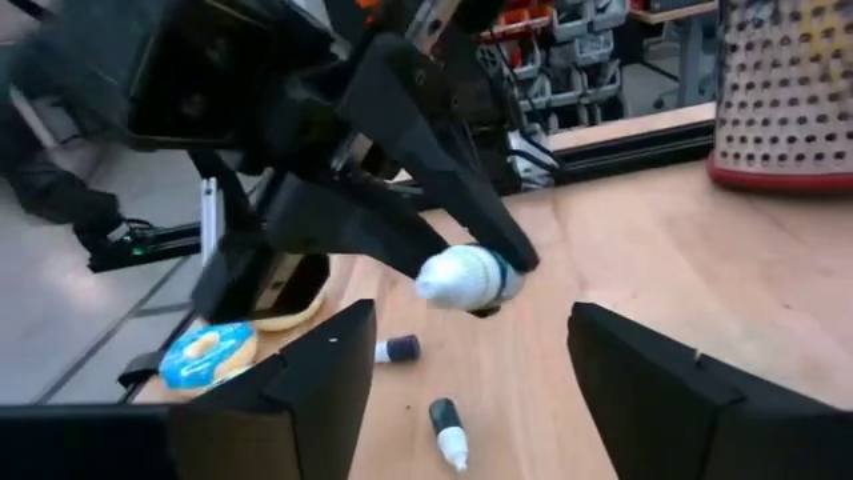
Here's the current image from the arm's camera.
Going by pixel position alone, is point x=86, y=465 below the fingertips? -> yes
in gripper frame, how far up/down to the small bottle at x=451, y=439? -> down: 15.4 centimeters
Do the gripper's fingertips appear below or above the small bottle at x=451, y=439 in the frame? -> above
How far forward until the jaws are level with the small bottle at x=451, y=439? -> 11.3 centimeters
